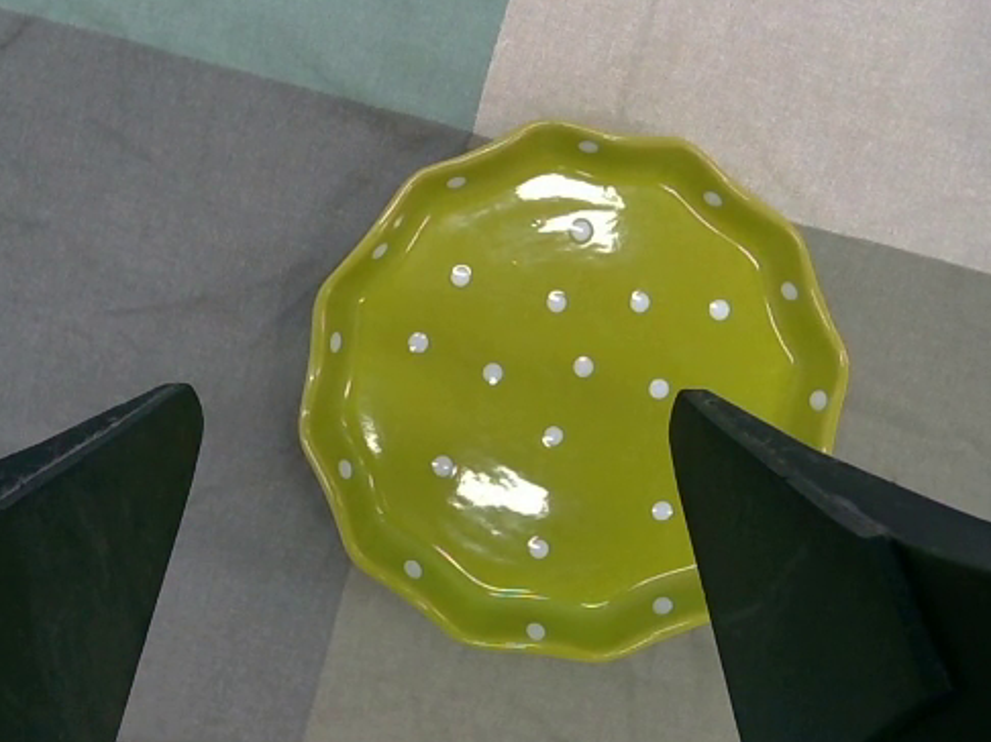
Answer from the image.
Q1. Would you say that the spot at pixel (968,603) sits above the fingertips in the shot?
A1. no

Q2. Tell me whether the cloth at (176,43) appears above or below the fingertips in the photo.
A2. above

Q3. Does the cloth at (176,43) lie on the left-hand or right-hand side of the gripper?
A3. left

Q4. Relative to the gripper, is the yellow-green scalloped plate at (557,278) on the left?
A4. no

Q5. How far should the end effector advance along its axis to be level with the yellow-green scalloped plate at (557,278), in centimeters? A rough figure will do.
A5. 11 cm

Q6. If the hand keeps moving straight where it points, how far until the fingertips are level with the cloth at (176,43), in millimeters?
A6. 173 mm

